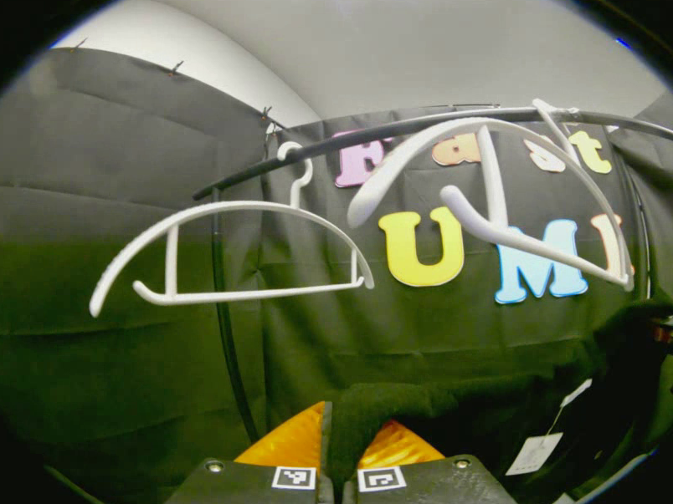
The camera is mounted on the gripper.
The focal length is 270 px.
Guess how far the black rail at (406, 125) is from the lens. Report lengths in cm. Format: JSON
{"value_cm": 25.1}
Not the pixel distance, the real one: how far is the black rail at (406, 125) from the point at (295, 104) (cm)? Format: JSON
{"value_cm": 242.4}
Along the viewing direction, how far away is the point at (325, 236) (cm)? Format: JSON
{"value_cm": 105.9}
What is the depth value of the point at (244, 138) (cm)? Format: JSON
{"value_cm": 113.5}
